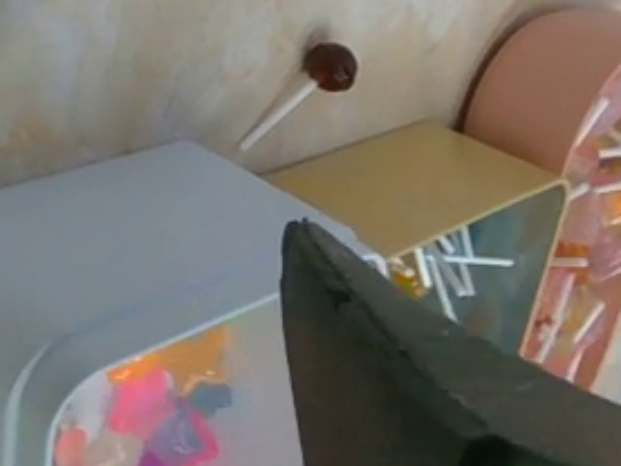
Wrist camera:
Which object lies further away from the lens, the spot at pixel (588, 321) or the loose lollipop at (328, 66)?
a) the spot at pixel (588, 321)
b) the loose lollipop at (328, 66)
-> a)
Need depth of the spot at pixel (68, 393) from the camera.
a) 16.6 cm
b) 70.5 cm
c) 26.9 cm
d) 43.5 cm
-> a)
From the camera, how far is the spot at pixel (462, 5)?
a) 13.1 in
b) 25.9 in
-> a)
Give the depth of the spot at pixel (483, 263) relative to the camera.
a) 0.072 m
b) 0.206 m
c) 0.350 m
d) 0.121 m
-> c)
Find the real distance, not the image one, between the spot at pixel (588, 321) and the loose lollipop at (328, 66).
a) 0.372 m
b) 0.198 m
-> b)
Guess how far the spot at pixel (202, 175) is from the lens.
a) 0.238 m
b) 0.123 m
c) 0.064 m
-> a)
